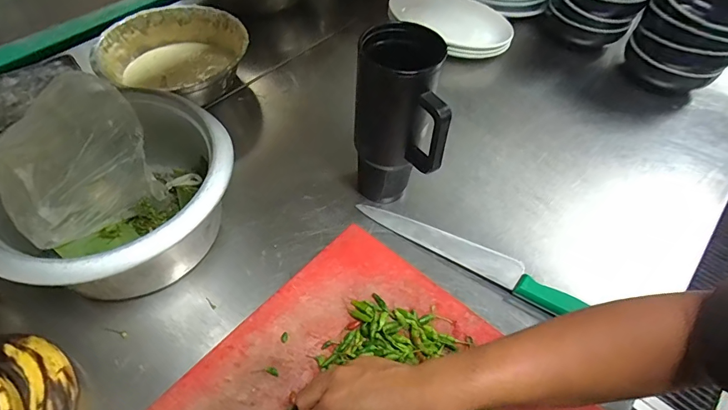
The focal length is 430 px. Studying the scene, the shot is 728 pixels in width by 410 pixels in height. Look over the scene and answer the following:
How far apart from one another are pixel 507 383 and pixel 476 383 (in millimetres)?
27

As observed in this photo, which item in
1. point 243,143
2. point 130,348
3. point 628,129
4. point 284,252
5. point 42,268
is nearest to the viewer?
point 42,268

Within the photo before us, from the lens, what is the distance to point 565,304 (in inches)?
21.33

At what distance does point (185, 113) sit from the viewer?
559 millimetres

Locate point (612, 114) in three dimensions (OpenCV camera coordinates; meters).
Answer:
(0.459, -0.167, 0.815)

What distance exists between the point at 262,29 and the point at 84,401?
0.835 meters

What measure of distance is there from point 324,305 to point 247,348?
101 millimetres

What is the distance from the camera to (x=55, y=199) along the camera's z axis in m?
0.494

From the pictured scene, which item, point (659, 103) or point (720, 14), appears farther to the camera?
point (720, 14)

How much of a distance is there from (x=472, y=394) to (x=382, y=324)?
157mm

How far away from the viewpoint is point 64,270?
1.323 feet

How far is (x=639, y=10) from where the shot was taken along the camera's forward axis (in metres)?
0.825

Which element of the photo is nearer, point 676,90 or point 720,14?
point 676,90

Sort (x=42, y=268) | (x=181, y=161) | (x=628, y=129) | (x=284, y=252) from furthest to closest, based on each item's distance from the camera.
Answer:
(x=628, y=129) > (x=181, y=161) > (x=284, y=252) > (x=42, y=268)

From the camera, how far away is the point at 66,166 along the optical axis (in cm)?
51.2

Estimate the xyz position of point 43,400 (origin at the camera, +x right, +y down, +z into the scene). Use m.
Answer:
(-0.320, 0.195, 0.410)

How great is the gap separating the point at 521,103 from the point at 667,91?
0.272 meters

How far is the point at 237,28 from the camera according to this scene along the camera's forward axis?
79.8cm

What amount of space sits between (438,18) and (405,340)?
75.5cm

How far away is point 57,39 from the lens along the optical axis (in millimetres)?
871

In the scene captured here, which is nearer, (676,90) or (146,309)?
(146,309)

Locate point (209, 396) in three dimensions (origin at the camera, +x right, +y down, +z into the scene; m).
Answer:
(-0.166, 0.205, 0.448)

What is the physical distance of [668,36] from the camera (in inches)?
32.08
